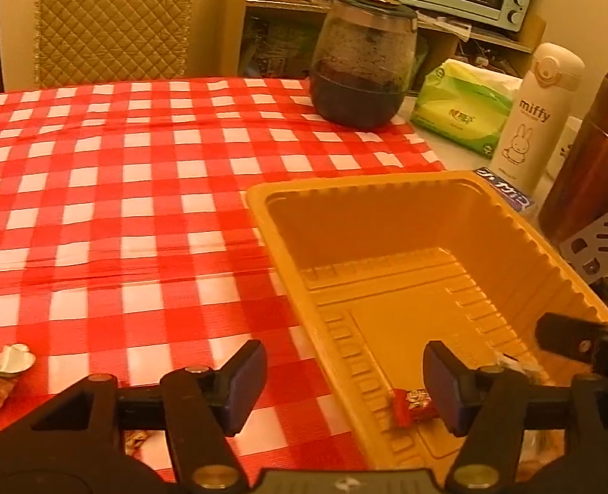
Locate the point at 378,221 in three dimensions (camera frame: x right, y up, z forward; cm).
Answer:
(5.9, 2.0, 35.1)

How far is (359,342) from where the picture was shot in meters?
0.300

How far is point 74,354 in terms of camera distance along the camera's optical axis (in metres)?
0.255

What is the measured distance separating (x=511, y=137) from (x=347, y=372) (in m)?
0.391

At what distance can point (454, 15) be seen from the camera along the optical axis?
1101 millimetres

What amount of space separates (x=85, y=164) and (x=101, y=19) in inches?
30.99

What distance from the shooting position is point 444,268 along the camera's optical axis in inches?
14.64

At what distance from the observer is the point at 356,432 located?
184mm

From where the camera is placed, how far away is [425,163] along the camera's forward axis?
0.502 m

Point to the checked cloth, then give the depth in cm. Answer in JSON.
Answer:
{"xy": [108, 174], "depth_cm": 40.2}

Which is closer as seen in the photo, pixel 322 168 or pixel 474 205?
pixel 474 205

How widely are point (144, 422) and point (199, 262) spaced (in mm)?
247

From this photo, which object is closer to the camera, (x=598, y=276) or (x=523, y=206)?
(x=598, y=276)

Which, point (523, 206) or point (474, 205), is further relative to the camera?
point (523, 206)

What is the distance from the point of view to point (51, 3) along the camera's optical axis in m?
0.858

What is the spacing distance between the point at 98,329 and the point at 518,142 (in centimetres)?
46.4

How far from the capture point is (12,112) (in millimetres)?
474

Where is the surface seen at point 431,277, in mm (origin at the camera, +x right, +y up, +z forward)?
(106, -26, 360)
